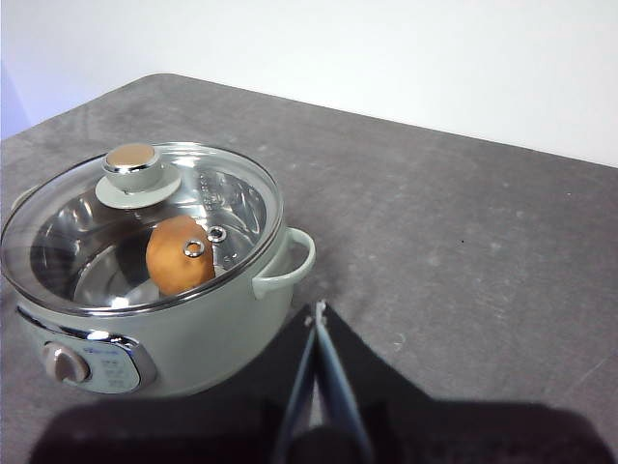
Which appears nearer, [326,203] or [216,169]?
[216,169]

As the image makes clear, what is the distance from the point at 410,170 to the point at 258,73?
0.427m

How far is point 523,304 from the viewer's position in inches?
18.94

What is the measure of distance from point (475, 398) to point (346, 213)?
297 millimetres

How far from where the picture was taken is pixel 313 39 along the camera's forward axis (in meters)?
0.822

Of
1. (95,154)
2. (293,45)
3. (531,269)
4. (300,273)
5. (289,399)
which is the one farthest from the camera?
(293,45)

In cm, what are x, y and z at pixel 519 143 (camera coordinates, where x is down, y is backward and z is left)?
(-14.9, -75.0, -34.8)

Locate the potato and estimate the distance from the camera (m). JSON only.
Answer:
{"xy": [181, 255], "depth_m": 0.397}

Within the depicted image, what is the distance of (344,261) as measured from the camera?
0.538 m

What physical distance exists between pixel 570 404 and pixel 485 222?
0.848 ft

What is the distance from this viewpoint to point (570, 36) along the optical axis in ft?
2.072

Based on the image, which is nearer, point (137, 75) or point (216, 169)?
point (216, 169)

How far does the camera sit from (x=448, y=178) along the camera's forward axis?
26.61 inches

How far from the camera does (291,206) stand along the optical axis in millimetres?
626

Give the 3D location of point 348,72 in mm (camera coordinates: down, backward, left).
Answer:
(-300, -829, -60)

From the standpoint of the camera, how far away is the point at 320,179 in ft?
2.227

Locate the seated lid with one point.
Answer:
(146, 227)

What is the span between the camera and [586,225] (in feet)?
1.911

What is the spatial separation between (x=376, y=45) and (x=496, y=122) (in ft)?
0.817
